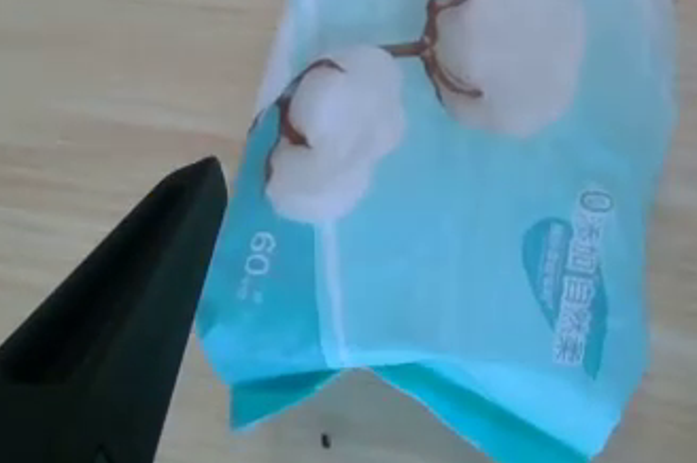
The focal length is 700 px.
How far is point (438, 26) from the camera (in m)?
0.175
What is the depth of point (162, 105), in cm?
25.6
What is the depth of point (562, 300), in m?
0.157
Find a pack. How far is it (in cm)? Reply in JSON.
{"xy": [451, 143], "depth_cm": 16.7}
